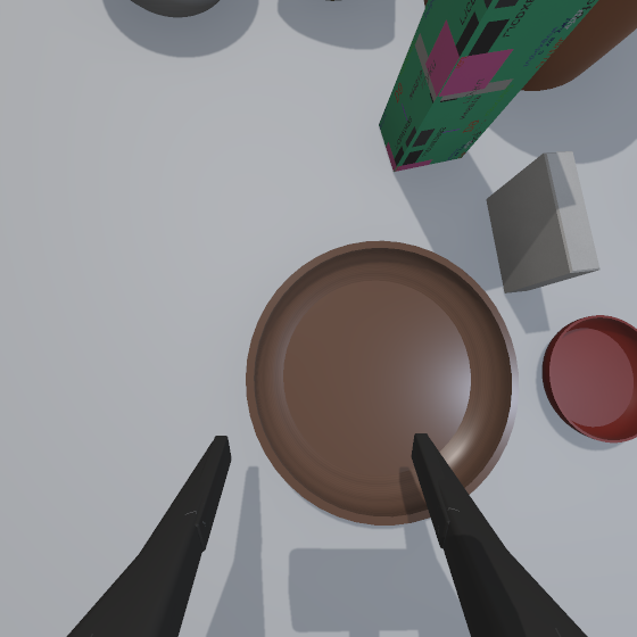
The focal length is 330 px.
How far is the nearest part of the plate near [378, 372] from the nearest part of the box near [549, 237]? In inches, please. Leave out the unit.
0.8
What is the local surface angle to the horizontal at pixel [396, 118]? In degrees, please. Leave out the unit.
90
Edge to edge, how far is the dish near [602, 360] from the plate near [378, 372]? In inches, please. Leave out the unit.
0.8
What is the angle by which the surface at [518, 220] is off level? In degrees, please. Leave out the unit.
90
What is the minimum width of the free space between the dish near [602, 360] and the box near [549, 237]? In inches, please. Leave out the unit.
1.0
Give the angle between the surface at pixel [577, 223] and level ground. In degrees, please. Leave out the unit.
0
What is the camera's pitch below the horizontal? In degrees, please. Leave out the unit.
81
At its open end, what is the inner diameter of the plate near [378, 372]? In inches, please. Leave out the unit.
5.3
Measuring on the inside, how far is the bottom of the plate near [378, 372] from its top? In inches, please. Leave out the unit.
0.6
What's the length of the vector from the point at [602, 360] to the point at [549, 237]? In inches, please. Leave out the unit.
3.7
